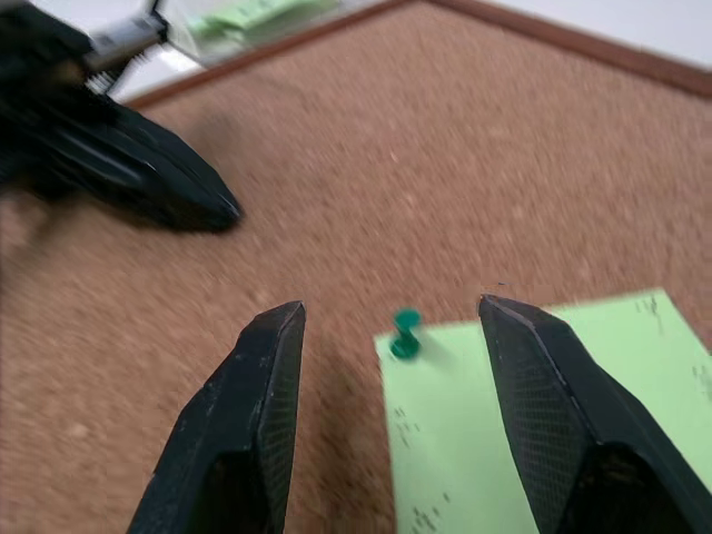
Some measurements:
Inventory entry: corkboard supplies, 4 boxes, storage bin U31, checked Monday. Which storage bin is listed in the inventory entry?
The storage bin listed is U31.
What's farther from the viewpoint: the surface at (561, 407) or the tiny green pushpin at (405, 332)? Answer in a sentence.
It's the tiny green pushpin at (405, 332).
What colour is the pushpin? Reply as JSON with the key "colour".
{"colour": "green"}
Please tell me the depth of the surface at (340, 385) as seen from the camera. Answer in a sentence.
It's about 0.111 meters away.
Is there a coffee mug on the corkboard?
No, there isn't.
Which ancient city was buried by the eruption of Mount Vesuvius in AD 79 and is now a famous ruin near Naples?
The city was Pompeii.
Depth to the green note at (451, 417), please. Tell me briefly.
About 0.101 meters from the camera.
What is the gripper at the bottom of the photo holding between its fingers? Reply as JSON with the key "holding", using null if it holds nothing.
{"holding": null}
So how much further back is the surface at (198, 46) than the surface at (307, 120), then? Tell me briefly.
0.094 meters.
